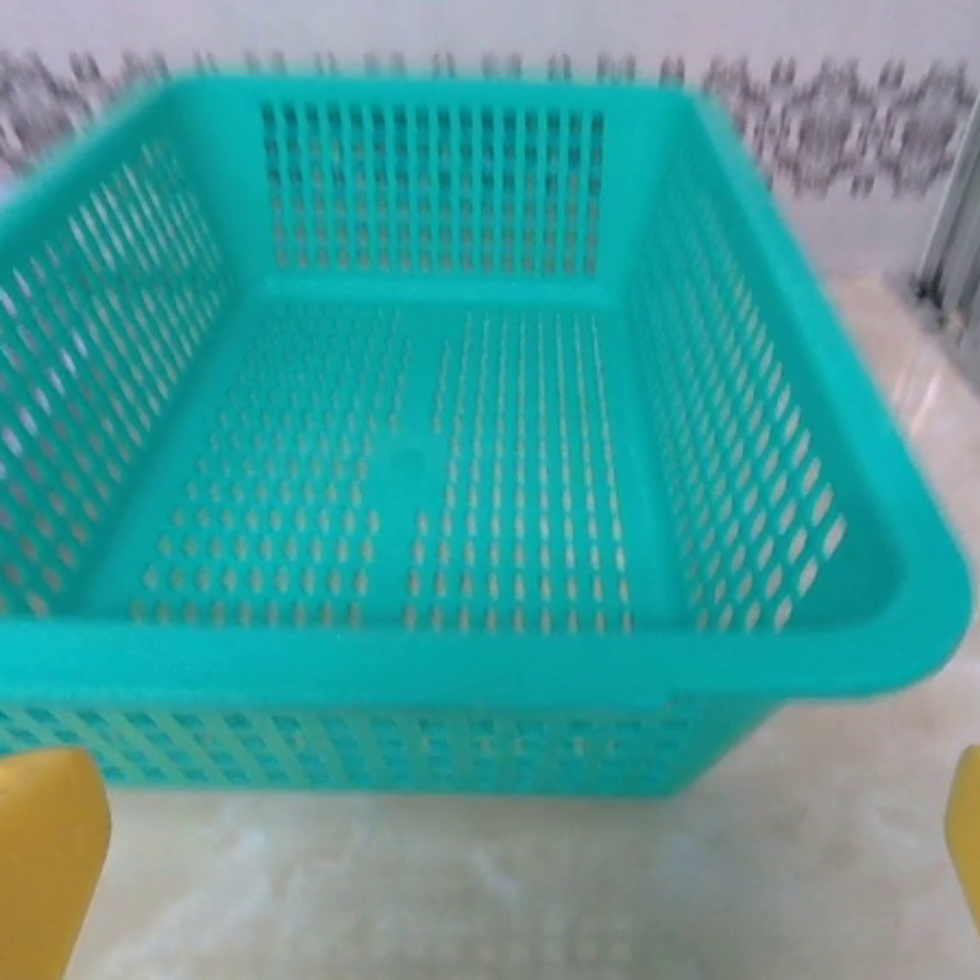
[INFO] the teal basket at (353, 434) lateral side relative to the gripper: left
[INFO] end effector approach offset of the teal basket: 0.26 m
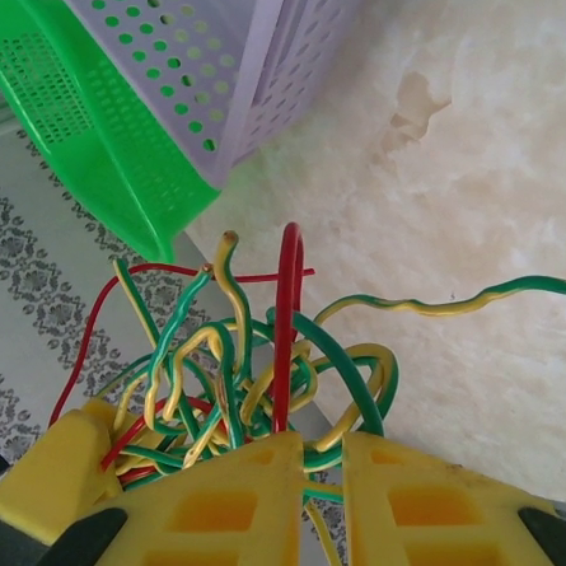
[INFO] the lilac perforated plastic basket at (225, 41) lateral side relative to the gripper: left
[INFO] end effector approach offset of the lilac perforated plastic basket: 0.29 m
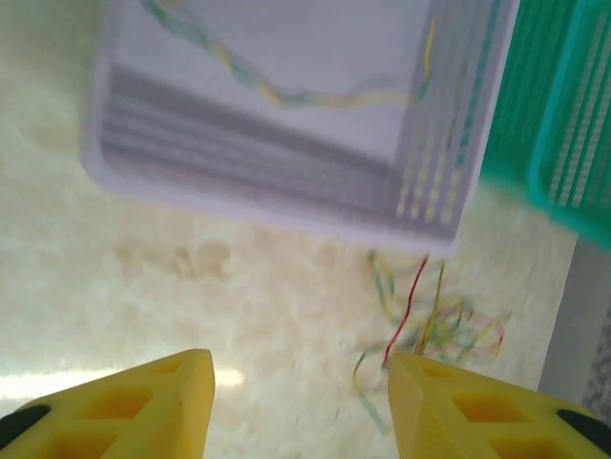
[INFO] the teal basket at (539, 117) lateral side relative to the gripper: right
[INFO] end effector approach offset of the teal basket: 0.22 m
